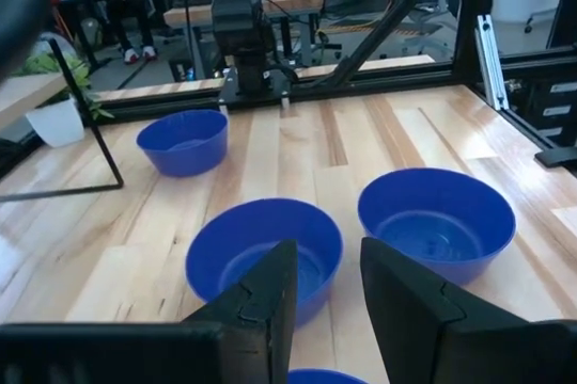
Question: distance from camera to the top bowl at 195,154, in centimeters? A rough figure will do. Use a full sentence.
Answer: From where the picture was taken, the top bowl at 195,154 is about 44 cm away.

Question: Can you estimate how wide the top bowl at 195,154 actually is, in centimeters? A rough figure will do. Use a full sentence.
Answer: The top bowl at 195,154 has a width of 12 cm.

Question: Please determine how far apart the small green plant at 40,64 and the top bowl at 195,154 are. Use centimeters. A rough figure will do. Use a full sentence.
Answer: From the small green plant at 40,64 to the top bowl at 195,154 it is 30 cm.

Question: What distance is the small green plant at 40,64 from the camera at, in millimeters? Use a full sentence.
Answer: Measured from the camera, the small green plant at 40,64 is 510 mm away.

